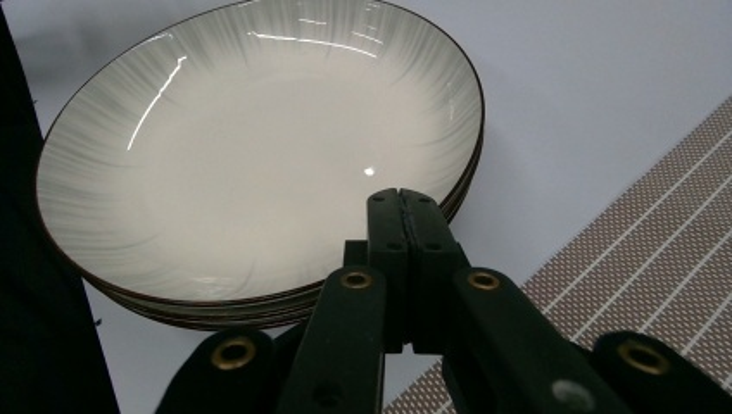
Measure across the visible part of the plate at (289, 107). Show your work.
Physical size ~ 17.9 cm
Edges: (64, 251), (454, 44)
Size in pixels = sqrt((454 - 64)**2 + (251 - 44)**2) = 442 px
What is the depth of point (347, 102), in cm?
20.2
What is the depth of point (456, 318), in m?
0.069
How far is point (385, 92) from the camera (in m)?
0.195
